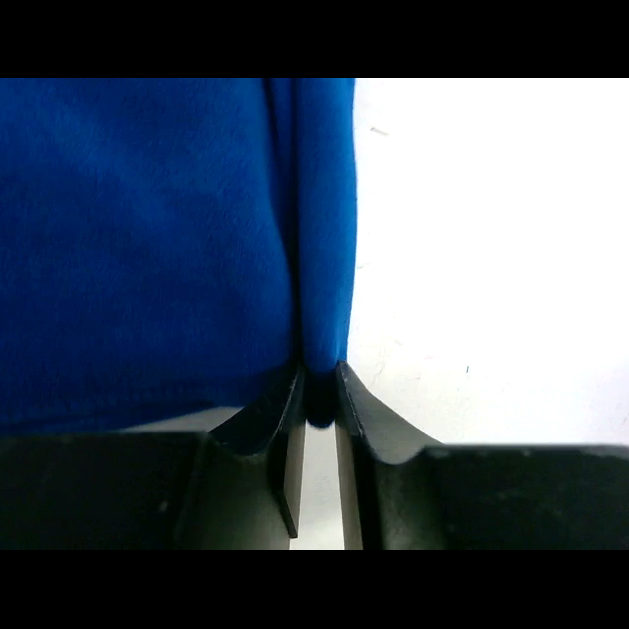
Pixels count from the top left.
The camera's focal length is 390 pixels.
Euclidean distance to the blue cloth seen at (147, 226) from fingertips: 3.1 in
